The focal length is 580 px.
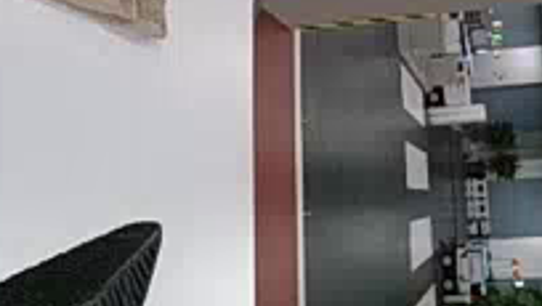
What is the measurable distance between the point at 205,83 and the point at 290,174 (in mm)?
2621

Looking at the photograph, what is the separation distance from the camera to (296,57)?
10.685 ft

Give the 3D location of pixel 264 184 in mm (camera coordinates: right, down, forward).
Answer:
(-18, 145, 2814)

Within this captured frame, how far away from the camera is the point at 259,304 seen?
8.868 feet

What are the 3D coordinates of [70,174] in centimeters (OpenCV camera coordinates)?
(-12.0, 1.1, 38.9)

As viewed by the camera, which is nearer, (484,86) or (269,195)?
(269,195)

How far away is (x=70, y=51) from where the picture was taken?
38.9cm

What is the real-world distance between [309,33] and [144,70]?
321.2cm

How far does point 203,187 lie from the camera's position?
53.7cm

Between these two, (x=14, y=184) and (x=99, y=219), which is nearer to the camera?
(x=14, y=184)

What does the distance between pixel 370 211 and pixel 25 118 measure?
456.2 centimetres

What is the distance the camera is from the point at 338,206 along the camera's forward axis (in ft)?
13.031

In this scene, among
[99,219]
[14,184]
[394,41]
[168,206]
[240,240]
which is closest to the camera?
[14,184]

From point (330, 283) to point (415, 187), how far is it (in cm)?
368.6

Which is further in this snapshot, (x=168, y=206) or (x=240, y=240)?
(x=240, y=240)

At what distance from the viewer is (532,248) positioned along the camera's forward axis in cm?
1183.5

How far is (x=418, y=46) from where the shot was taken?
22.591 feet

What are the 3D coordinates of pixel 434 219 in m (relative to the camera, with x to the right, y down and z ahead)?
(2.412, 0.988, 8.386)

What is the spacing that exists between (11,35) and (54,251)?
0.419ft

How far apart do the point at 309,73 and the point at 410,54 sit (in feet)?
12.484

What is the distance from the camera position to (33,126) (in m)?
0.362

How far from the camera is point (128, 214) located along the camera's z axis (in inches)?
17.34

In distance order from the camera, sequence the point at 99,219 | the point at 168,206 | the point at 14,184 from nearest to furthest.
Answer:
the point at 14,184 → the point at 99,219 → the point at 168,206
